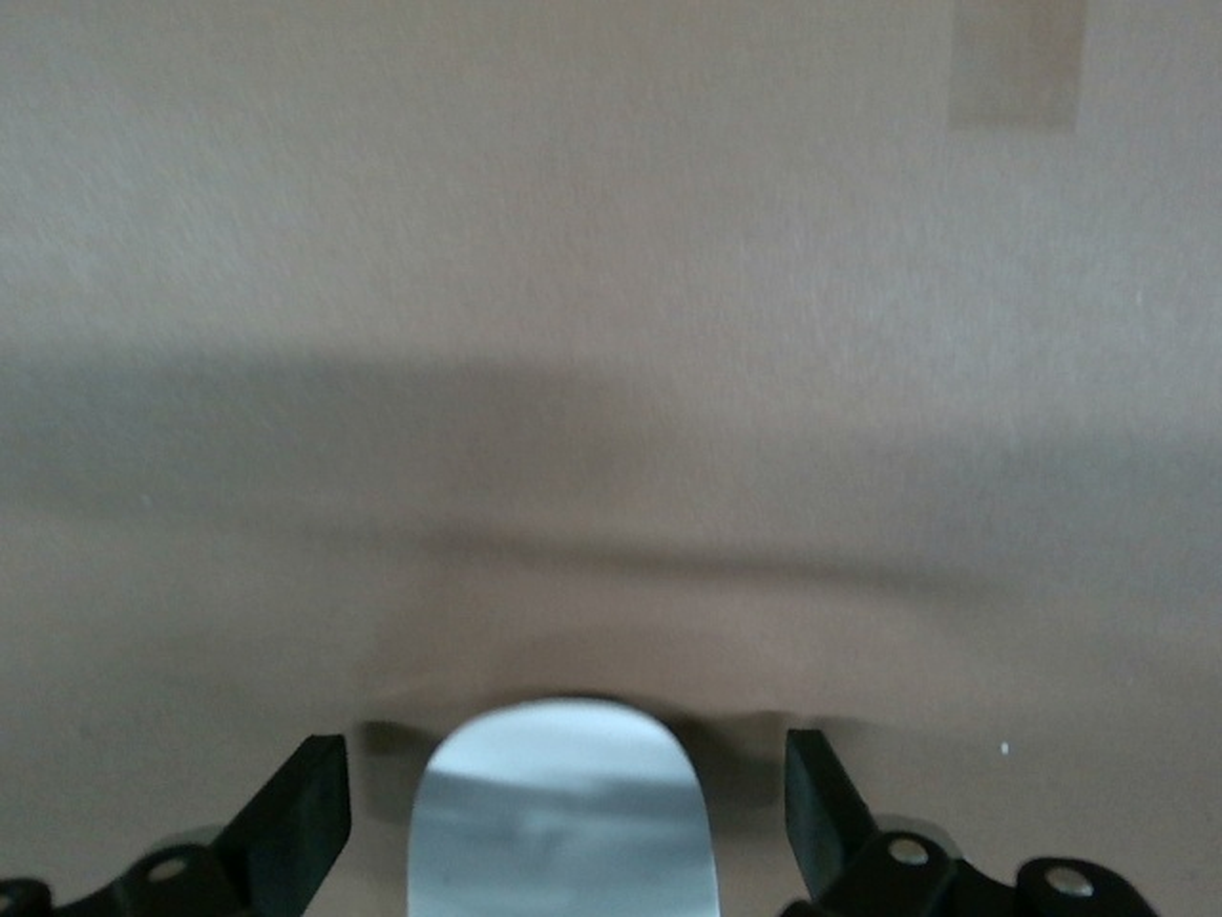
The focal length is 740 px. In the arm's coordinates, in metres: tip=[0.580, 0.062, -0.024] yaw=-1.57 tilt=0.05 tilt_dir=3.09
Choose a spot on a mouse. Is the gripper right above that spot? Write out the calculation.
Mouse: at (566, 812)
Where the gripper would land: (570, 746)
Gap right in the image ≈ 0.001 m
Gap up in the image ≈ -0.004 m
Image right, in the arm's axes = (cos(yaw), sin(yaw)) = (cos(-1.57), sin(-1.57)) = (0.001, -1.000)
Image up, in the arm's axes = (-sin(yaw), cos(yaw)) = (1.000, 0.001)
Move = gap right × image right + gap up × image up = 0.001 × (0.001, -1.000) + (-0.004) × (1.000, 0.001) = (-0.004, -0.001) m
Target = tip + move = (0.580, 0.062) + (-0.004, -0.001) = (0.576, 0.061) m
Distance to move = √((-0.004)² + (-0.001)²) = 0.004 m
Lined up (within 0.02 m)? 0.004 < 0.02, so yes
